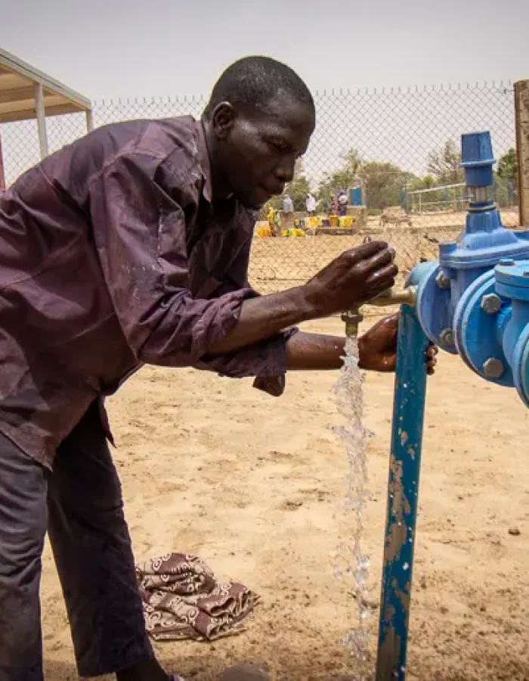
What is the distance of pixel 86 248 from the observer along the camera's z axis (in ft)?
5.22

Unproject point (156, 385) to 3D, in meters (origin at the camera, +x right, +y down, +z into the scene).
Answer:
(-0.75, 0.31, 5.45)

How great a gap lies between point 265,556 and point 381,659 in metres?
1.05

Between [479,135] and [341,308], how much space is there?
0.43 meters

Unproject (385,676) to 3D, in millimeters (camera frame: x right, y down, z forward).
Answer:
(311, 864, 2014)

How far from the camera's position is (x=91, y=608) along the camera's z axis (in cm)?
210

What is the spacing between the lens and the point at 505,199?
2423cm

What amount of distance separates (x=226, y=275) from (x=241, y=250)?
0.08 m

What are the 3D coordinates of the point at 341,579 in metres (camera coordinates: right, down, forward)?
(0.29, 0.88, 2.88)

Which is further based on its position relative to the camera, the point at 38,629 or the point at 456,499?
the point at 456,499

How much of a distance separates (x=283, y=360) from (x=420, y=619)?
1.27 meters

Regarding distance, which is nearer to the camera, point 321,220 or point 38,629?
point 38,629

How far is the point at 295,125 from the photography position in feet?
5.16

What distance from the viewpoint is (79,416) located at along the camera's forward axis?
5.91 ft

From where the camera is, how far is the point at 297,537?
3135 millimetres

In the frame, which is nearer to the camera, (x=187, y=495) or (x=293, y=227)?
(x=187, y=495)

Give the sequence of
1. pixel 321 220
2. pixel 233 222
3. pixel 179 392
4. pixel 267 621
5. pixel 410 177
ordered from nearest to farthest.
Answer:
pixel 233 222
pixel 267 621
pixel 179 392
pixel 321 220
pixel 410 177

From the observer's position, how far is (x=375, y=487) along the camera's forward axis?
11.8ft

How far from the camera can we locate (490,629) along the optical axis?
100 inches

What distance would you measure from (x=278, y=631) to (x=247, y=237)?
1.37 metres

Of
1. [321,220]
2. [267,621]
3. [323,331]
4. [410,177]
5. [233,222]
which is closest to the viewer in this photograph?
[233,222]

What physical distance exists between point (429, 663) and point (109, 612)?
100 cm

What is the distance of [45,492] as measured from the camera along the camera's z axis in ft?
5.76
